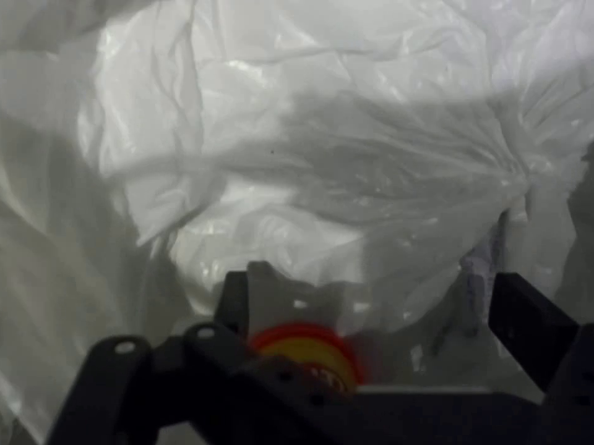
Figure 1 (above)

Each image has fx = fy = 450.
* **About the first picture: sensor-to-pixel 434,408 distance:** 9 cm.
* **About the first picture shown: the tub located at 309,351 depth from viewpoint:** 16 cm.
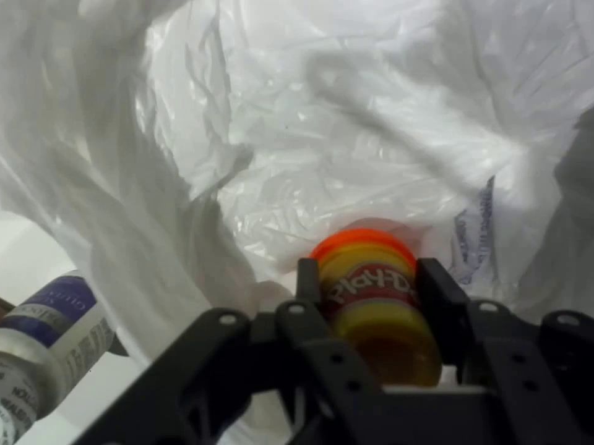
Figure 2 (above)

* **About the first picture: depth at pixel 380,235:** 17 cm.
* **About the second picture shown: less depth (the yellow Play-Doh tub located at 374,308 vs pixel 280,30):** The yellow Play-Doh tub located at 374,308.
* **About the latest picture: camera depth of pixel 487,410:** 9 cm.
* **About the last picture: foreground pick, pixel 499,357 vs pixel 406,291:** Pixel 499,357.
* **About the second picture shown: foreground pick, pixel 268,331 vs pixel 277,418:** Pixel 268,331.
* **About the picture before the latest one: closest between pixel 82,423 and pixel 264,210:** Pixel 82,423.
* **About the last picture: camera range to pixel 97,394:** 28 cm.
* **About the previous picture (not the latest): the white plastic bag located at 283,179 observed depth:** 16 cm.
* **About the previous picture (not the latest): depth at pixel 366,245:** 17 cm.
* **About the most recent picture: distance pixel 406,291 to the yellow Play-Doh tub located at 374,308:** 2 cm.
